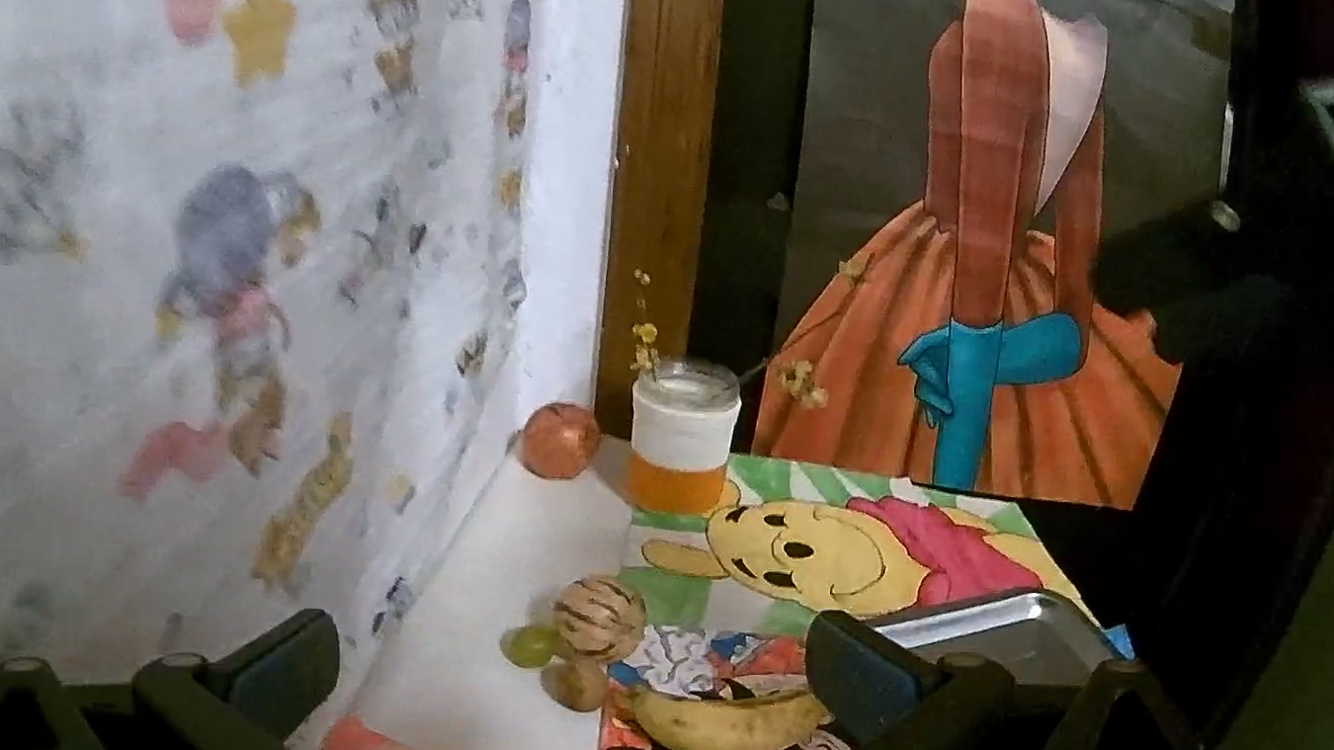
Suppose the photo is turned upside down. Does the striped melon end up nearer the bottom than the red apple? no
Answer true or false: the striped melon is to the left of the painted girl poster. true
Poking the painted girl poster so it moves away from the image's vertical centre line: left or right side? left
Suppose a cable pulls the yellow banana and the painted girl poster toward the lens at the same speed. Does the painted girl poster arrive first? no
To make 'the red apple is ___ the camera than the small brown fruit at (575, 685)' true, which would you put in the blank, farther from or closer to? farther from
If the image were rotated a full 360 degrees, which side would the cartoon-print cloth at (121, 199) be on, left or right? left
